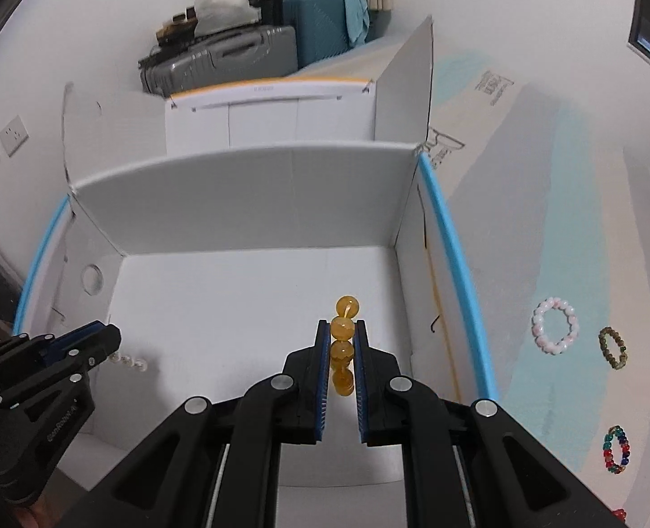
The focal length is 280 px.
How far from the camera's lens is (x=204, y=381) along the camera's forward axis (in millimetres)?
209

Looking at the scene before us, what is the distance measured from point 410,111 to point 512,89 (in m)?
0.778

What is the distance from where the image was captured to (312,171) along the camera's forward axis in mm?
200

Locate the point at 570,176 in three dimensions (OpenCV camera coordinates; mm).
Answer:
(511, -185, 389)

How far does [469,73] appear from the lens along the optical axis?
2.103ft

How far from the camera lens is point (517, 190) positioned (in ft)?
1.147

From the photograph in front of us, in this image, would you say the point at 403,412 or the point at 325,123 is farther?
the point at 325,123

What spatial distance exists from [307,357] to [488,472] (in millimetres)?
67

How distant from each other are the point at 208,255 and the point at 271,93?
26.0 cm

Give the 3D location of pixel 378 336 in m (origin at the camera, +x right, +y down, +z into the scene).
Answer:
(0.045, 0.062, 0.228)

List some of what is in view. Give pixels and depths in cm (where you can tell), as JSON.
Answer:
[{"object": "box floor", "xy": [229, 302], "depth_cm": 25.0}, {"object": "pink bead bracelet", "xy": [556, 325]}, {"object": "yellow bead bracelet", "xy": [344, 342]}]

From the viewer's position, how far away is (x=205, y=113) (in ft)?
1.185

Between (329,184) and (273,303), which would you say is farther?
(273,303)

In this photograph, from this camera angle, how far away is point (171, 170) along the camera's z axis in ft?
0.621

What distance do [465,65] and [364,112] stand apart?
674 mm

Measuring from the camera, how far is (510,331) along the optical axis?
0.221m

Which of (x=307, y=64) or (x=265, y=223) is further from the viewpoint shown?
(x=307, y=64)

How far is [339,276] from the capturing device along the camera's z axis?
0.858ft
